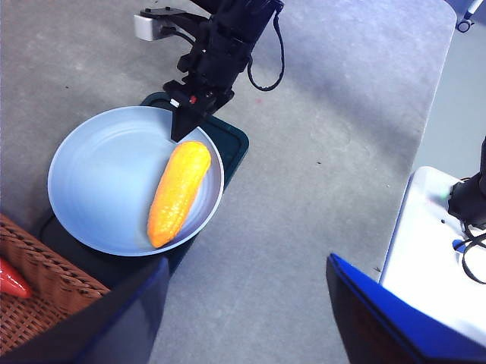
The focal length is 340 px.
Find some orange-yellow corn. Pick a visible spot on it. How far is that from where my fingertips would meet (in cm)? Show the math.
Where the fingertips would meet: pixel (251, 265), depth: about 12.3 cm
Orange-yellow corn: pixel (178, 193), depth: about 41.6 cm
Ahead = object depth - fingertip depth = 41.6 - 12.3 = 29.3 cm
Right of the fingertips: about -8.6 cm
Down from the fingertips: about -1.6 cm
Total distance = sqrt(ahead^2 + right^2 + down^2) = sqrt(29.3^2 + (-8.6)^2 + (-1.6)^2) = 30.6 cm
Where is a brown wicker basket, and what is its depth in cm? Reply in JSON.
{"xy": [37, 304], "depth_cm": 35.6}
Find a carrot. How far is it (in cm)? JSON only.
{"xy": [11, 280], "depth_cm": 34.2}
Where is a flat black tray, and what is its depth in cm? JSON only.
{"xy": [228, 141], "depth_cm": 49.2}
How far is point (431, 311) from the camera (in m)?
0.425
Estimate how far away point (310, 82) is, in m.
0.574
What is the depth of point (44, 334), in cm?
7.5
